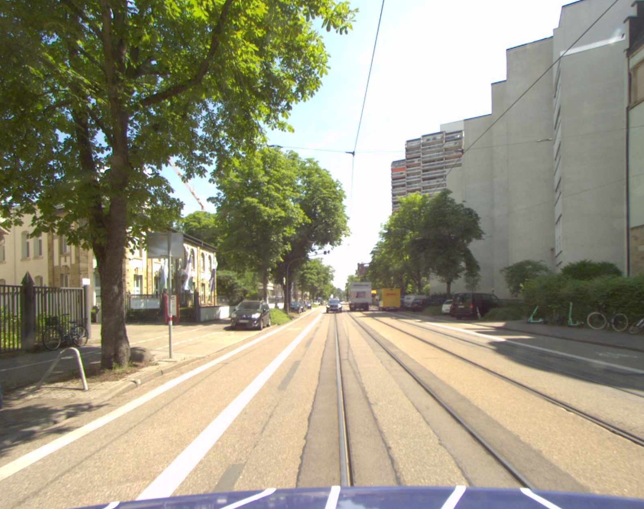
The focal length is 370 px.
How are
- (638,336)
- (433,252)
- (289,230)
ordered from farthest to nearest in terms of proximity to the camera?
(433,252), (289,230), (638,336)

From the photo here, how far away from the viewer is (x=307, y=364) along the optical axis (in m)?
9.16

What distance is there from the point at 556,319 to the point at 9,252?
3901 cm

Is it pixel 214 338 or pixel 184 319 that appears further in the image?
pixel 184 319

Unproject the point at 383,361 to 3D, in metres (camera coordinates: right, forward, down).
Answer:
(1.65, 9.45, 2.84)

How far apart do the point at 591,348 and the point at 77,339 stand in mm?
17015

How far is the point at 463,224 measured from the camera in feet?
109

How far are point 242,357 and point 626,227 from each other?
76.0 feet

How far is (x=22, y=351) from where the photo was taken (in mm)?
10648

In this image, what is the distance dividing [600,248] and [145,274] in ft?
113

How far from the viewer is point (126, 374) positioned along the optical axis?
305 inches

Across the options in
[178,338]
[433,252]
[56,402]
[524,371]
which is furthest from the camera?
[433,252]

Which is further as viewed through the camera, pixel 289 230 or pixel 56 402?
pixel 289 230

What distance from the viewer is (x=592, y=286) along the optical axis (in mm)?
15781

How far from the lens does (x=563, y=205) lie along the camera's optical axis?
28.0 meters

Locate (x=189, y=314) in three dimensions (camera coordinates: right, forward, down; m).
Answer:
(-8.81, 24.67, 4.07)

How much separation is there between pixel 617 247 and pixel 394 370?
87.0 ft

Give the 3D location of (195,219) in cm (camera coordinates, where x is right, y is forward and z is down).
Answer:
(-1829, 5555, -482)

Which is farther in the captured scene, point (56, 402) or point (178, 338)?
point (178, 338)

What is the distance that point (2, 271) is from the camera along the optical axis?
31355mm

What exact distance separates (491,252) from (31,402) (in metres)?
50.2

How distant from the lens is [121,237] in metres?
8.14

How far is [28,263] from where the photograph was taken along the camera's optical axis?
95.8 ft
